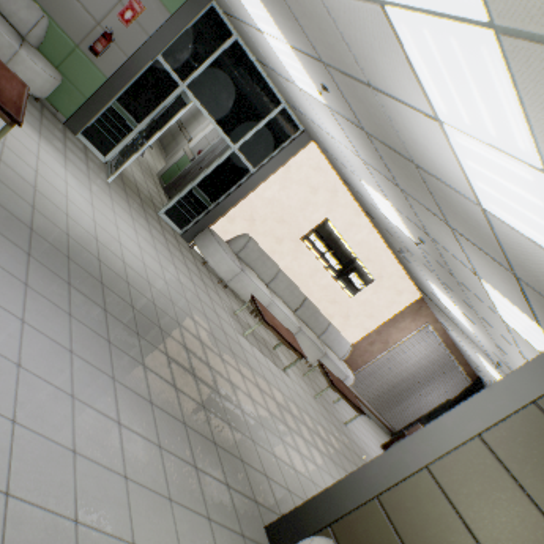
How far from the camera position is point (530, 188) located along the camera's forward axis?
11.5 ft

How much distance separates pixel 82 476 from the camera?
10.2ft

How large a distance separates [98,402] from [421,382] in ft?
45.2

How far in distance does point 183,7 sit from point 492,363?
9.26 metres

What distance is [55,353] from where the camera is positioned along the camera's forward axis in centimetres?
373

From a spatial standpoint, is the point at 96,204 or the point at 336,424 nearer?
the point at 96,204

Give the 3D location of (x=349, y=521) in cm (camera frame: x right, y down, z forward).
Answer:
(64, 220, 461)

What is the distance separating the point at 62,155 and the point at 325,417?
7.32 m

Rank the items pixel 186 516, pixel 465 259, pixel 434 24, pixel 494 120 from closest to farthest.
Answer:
pixel 434 24, pixel 494 120, pixel 186 516, pixel 465 259

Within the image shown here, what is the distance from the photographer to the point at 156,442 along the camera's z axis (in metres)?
4.20

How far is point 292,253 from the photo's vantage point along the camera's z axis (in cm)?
1192

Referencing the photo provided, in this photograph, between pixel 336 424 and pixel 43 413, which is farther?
pixel 336 424

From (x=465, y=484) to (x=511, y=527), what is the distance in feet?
1.34

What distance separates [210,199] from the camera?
10.5 m

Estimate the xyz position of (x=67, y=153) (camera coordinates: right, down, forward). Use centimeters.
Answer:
(-326, -187, 755)

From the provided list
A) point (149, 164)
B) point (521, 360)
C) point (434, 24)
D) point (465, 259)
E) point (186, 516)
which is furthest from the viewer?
point (149, 164)

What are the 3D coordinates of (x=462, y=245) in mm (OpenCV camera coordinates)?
(2042, -288, 6121)

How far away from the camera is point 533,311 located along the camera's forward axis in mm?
5670

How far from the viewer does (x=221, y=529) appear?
4202 mm

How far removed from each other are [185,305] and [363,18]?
489cm

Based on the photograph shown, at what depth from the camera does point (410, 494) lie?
177 inches

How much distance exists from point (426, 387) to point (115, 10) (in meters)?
13.5

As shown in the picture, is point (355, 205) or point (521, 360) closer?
point (521, 360)
